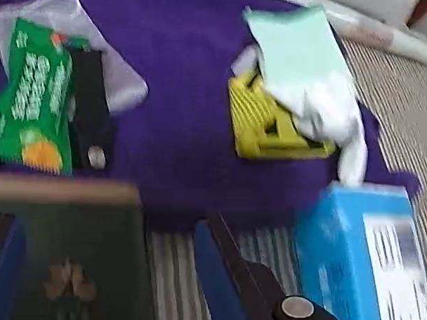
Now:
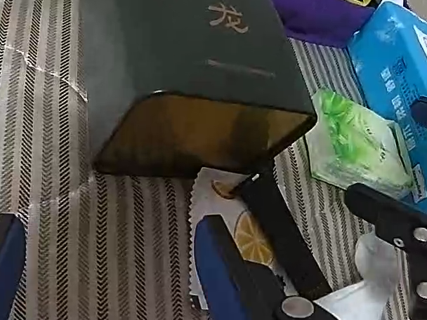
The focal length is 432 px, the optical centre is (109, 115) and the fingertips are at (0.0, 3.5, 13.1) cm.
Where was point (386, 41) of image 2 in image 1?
[328, 238]
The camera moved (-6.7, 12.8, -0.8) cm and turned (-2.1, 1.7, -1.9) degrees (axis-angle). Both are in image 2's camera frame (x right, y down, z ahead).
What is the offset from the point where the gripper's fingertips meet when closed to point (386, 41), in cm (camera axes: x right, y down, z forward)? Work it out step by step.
In image 1: (328, 238)
Lens distortion: too large to triangulate
Estimated depth ≈ 26.2 cm
Right of the camera ≈ 20.0 cm
Down from the camera ≈ -5.4 cm
From the fingertips = (right, down, depth) - fingertips = (20.0, -5.4, 26.2) - (0.0, 3.5, 13.1) = (20.0, -8.9, 13.1) cm
Between the fingers? no
